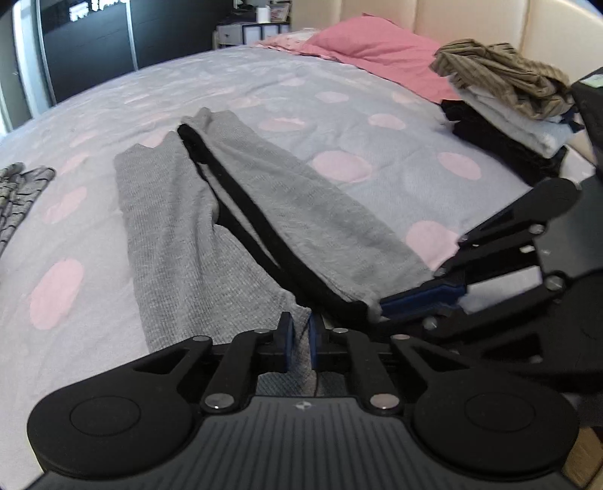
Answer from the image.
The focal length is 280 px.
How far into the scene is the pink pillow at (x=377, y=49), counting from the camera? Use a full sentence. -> The camera sees the pink pillow at (x=377, y=49) at a depth of 72.0cm.
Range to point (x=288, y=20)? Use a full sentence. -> The scene depth at point (x=288, y=20) is 137.7cm.
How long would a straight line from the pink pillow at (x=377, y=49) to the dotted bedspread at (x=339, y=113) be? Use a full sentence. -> distance from the pink pillow at (x=377, y=49) to the dotted bedspread at (x=339, y=113) is roughly 54.1cm
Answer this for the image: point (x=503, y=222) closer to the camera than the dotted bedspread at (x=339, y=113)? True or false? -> true
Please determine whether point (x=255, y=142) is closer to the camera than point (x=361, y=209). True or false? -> false
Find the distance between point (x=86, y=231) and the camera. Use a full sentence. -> From the look of it, point (x=86, y=231) is 22.5cm from the camera.
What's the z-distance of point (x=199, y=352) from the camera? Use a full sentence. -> In camera coordinates, point (x=199, y=352) has a depth of 8.6cm.
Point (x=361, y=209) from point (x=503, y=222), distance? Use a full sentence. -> A string stretched from point (x=361, y=209) to point (x=503, y=222) would measure 11.8cm.
